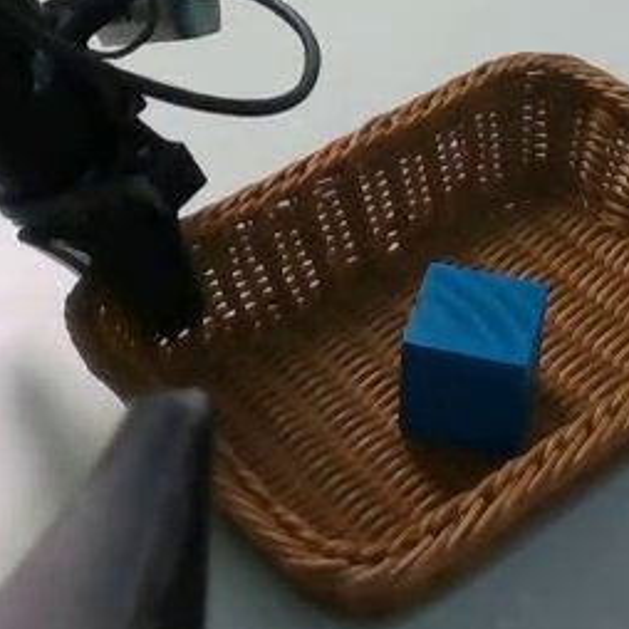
For the blue cube located at (474, 357), the width is 52 mm.
